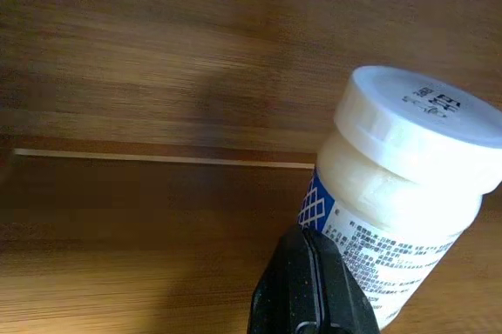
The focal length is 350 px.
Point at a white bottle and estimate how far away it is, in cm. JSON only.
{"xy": [410, 161], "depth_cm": 8.6}
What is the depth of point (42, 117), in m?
0.206
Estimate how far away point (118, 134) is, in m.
0.225
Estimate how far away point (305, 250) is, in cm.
8.9
